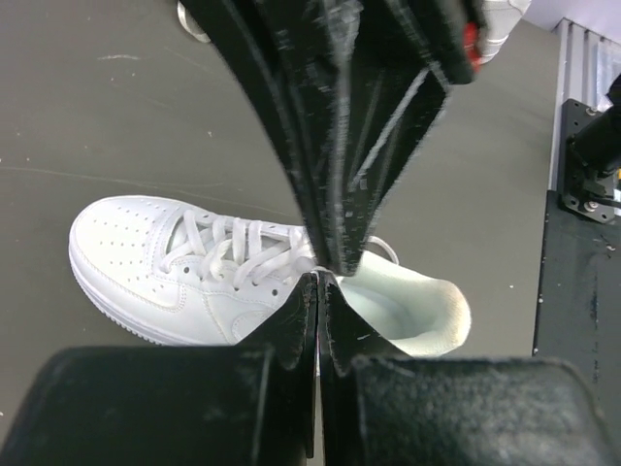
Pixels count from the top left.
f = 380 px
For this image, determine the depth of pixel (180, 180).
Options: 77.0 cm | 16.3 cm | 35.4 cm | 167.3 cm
35.4 cm
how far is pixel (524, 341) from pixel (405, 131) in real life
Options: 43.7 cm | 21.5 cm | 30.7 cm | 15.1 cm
30.7 cm
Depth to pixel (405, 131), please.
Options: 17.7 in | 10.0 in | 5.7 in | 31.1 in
5.7 in
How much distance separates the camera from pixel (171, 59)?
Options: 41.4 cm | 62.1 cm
41.4 cm
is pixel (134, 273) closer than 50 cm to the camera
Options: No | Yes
Yes
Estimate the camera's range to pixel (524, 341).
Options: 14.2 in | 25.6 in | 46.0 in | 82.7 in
14.2 in
